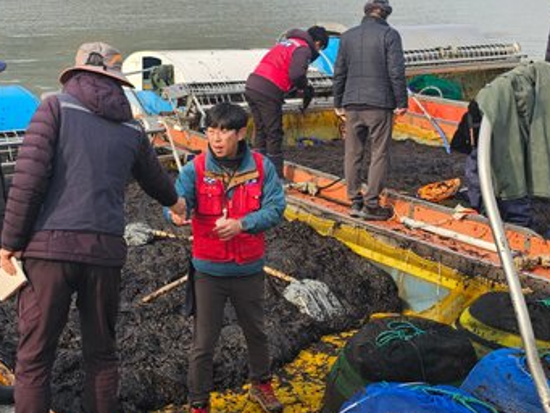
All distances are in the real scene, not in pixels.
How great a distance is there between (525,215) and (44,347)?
4.08m

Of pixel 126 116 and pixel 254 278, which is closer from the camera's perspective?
pixel 126 116

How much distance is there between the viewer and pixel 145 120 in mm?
9788

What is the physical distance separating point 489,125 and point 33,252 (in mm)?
1622

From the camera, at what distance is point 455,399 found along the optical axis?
3.91 m

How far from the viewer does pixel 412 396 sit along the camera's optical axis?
3.81 m

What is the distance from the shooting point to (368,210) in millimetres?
7102

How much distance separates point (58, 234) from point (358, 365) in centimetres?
195

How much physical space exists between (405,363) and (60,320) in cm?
189

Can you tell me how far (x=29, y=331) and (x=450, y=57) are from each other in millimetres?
12915

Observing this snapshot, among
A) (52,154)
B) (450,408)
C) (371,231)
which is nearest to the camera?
(52,154)

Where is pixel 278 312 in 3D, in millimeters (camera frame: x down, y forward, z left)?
(698, 5927, -19)

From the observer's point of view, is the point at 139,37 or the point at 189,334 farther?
the point at 139,37

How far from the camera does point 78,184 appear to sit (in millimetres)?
3153

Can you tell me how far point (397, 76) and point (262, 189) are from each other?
9.22 feet

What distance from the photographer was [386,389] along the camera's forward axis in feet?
12.9

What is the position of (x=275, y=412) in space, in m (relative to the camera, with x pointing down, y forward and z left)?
(1.11, 4.84, 0.00)

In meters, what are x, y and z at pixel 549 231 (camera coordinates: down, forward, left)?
(0.19, 6.89, -2.06)

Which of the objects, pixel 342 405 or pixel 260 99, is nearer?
pixel 342 405

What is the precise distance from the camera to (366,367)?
4475mm

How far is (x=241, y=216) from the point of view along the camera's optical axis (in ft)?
13.8

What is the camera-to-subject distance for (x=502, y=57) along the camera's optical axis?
51.8ft

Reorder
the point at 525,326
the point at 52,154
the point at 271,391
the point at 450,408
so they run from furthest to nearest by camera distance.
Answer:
the point at 271,391 > the point at 450,408 > the point at 52,154 > the point at 525,326
